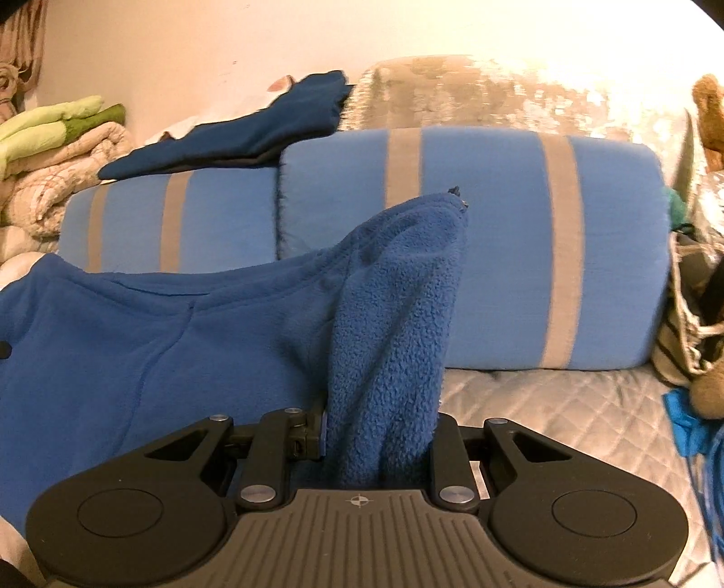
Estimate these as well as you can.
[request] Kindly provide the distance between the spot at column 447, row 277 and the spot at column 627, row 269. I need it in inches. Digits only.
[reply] 15.6
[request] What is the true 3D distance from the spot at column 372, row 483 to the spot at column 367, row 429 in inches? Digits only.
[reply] 0.7
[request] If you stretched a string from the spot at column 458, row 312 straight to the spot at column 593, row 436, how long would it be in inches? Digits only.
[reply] 9.1
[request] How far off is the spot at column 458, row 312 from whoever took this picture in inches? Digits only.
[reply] 16.2
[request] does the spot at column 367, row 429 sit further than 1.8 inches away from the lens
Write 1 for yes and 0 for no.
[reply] 1
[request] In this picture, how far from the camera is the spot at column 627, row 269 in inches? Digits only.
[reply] 13.2
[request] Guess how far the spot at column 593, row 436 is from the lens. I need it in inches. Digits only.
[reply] 12.3
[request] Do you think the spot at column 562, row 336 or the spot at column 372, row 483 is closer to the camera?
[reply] spot at column 372, row 483
